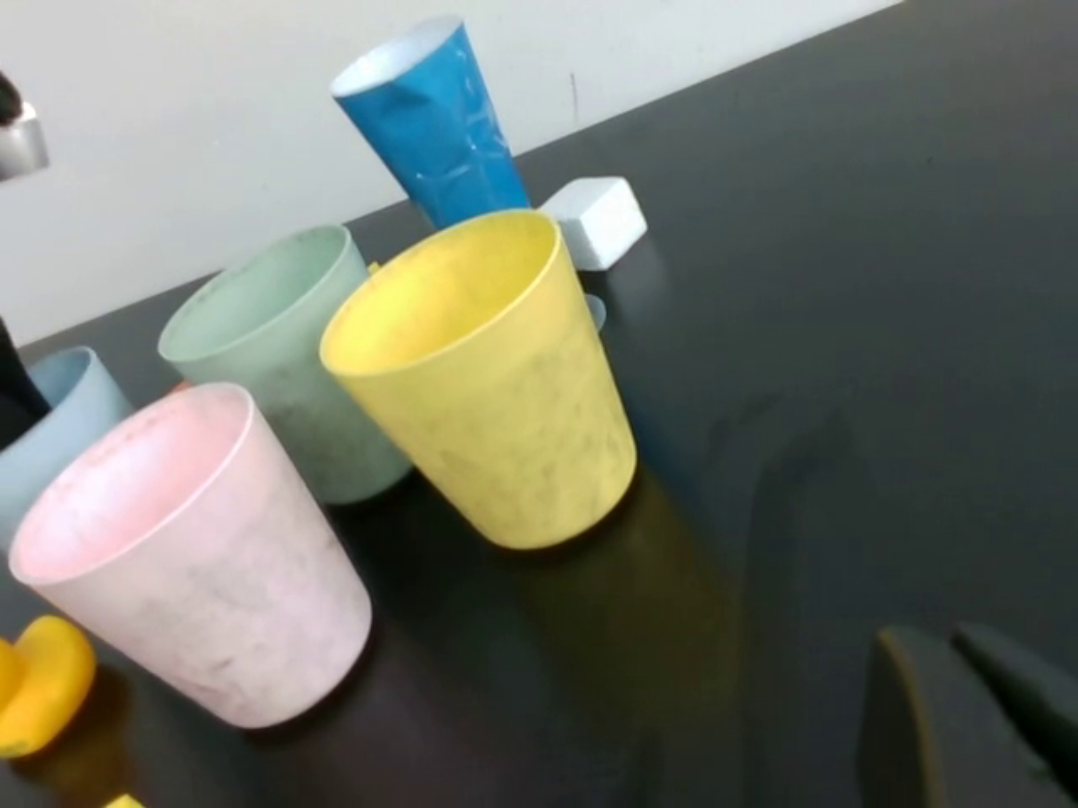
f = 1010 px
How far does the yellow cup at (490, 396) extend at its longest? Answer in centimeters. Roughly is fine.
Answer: 11cm.
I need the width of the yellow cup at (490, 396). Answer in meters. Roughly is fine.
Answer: 0.07m.
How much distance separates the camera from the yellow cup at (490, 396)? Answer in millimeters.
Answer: 269mm.
